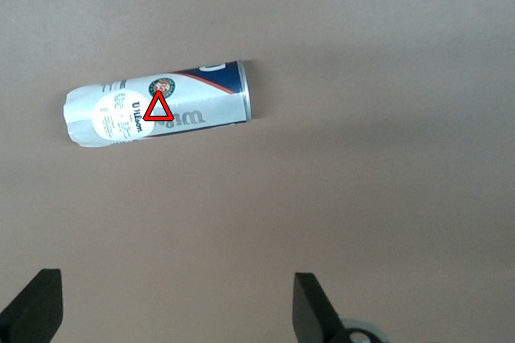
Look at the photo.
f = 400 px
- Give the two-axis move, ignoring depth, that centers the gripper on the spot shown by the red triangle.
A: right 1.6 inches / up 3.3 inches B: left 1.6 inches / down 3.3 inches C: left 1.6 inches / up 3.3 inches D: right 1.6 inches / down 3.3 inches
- C: left 1.6 inches / up 3.3 inches
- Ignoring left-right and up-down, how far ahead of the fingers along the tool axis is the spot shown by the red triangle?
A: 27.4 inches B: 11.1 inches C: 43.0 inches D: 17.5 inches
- B: 11.1 inches
